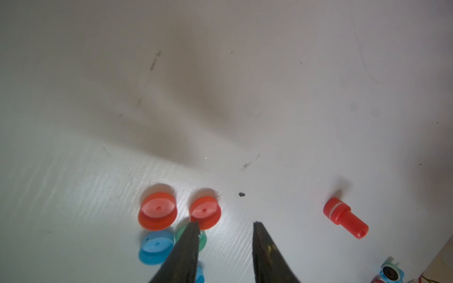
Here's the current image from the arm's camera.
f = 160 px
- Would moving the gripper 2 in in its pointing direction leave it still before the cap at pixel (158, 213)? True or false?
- false
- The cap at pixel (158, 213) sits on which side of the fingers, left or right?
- left
